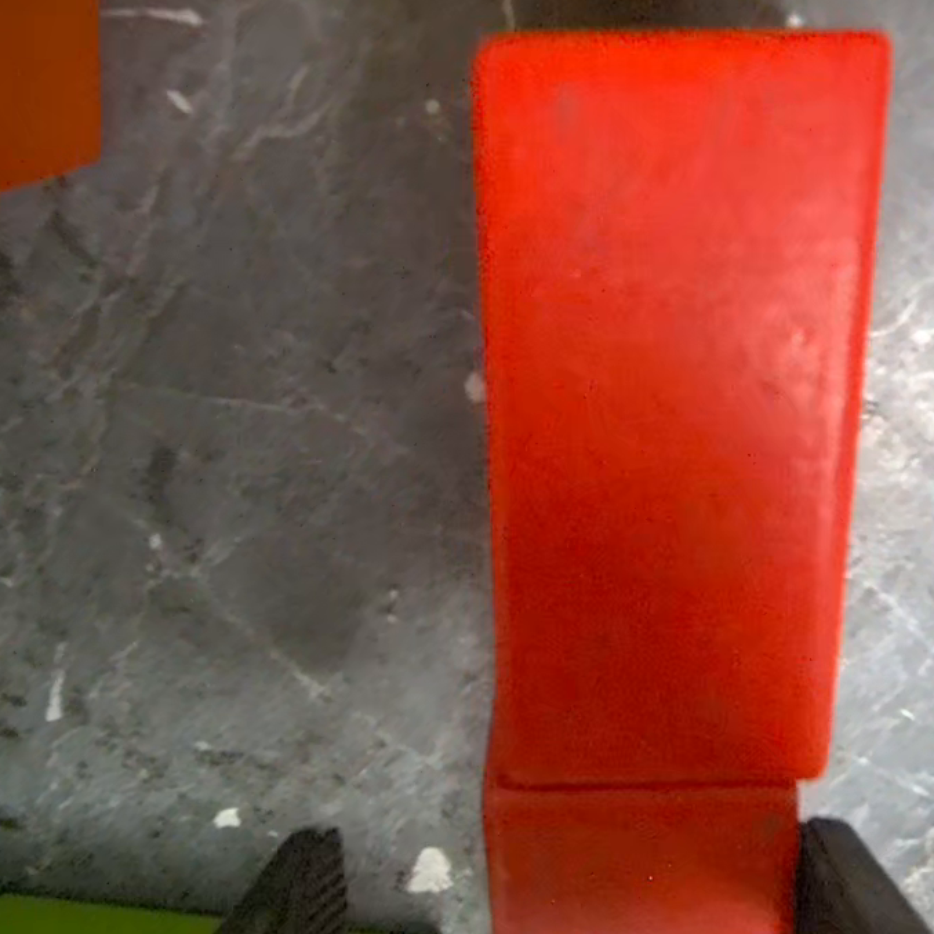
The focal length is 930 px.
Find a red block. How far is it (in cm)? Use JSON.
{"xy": [669, 156], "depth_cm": 6.5}
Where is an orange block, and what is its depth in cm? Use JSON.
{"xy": [642, 880], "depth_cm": 8.4}
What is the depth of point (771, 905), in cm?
8.5
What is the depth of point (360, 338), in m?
0.101
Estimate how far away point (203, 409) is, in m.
0.103
